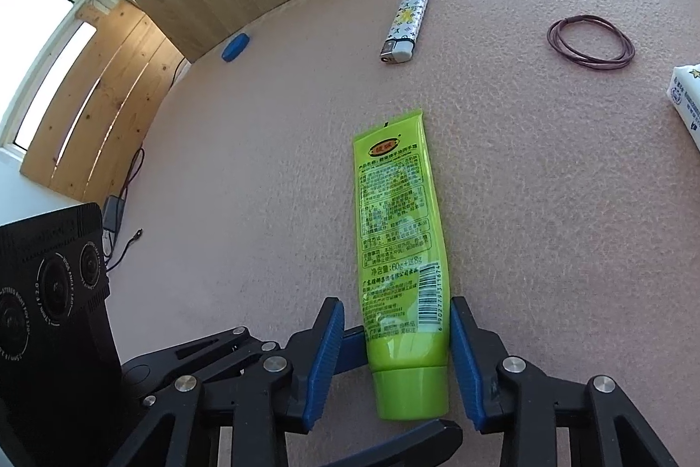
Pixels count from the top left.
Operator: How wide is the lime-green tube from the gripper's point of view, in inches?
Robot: 1.6 inches.
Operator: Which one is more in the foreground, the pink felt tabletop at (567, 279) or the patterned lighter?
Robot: The pink felt tabletop.
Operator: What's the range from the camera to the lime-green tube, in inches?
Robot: 5.4 inches.
